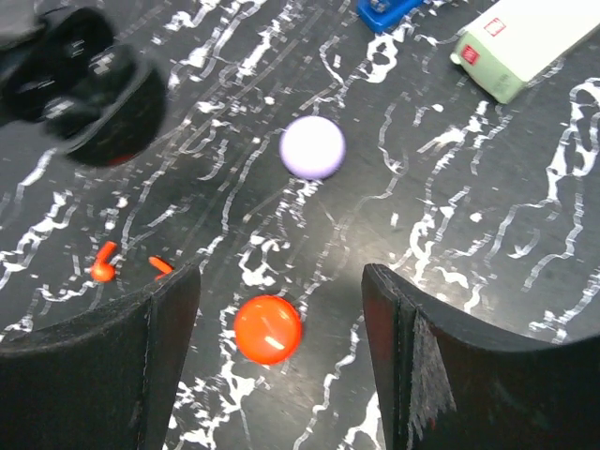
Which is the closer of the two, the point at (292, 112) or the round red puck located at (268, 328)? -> The round red puck located at (268, 328)
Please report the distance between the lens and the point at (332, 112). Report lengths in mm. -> 301mm
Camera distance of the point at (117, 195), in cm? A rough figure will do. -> 32cm
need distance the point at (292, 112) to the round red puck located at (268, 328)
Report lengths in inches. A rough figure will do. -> 7in
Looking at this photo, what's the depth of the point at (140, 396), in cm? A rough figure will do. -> 9cm
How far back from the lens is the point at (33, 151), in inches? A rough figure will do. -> 13in
